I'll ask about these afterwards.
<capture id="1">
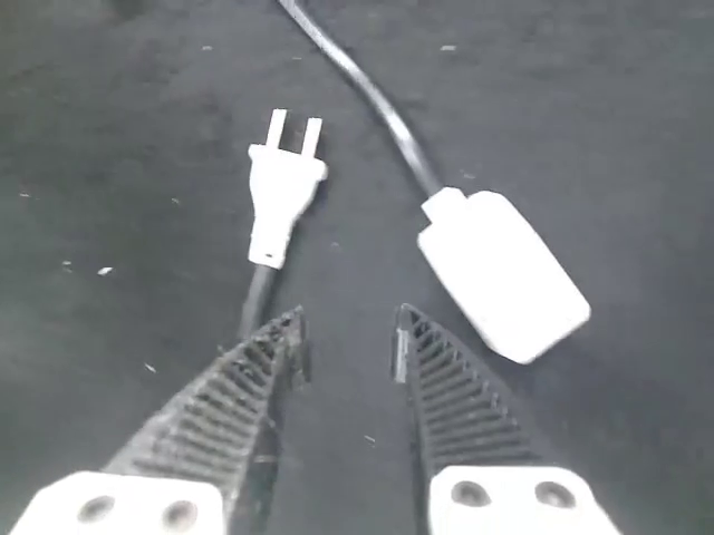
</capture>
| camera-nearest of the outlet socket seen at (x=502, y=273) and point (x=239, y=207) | The outlet socket seen at (x=502, y=273) |
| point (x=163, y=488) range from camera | 7 centimeters |
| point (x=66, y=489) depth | 7 centimeters |
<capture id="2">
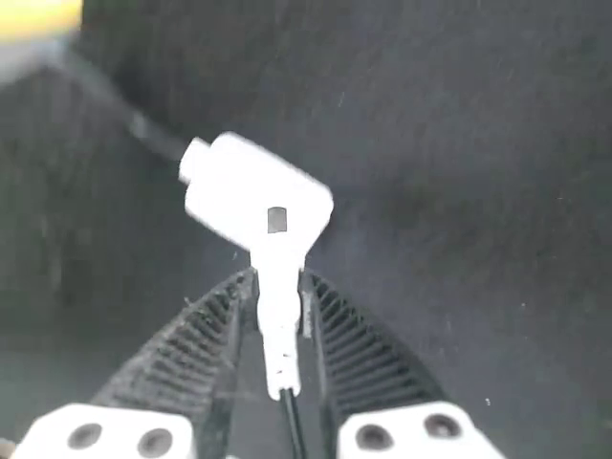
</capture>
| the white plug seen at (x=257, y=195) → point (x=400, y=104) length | 6 centimeters |
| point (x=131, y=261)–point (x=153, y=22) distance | 9 centimeters |
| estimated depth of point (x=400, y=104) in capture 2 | 16 centimeters |
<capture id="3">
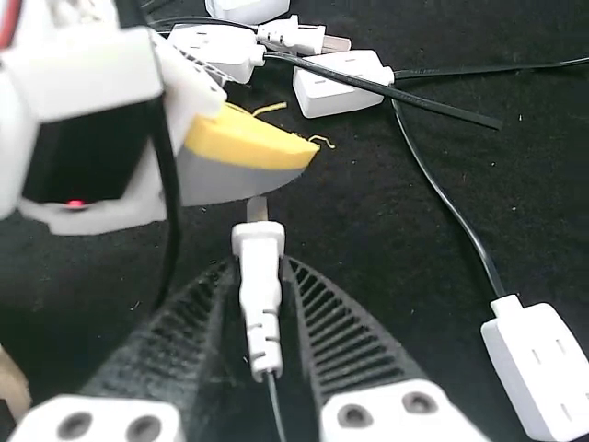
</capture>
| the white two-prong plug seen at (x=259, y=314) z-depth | 11 centimeters |
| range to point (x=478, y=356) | 19 centimeters |
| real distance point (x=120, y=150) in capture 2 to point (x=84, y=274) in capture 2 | 6 centimeters |
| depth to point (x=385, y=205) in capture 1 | 18 centimeters |
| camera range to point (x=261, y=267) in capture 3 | 12 centimeters |
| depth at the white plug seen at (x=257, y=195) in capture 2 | 15 centimeters |
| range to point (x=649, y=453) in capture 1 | 17 centimeters |
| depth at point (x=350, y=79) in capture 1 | 18 centimeters |
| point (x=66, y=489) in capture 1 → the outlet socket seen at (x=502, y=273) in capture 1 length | 12 centimeters |
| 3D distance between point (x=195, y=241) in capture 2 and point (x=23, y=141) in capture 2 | 8 centimeters |
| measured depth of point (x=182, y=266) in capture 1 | 18 centimeters |
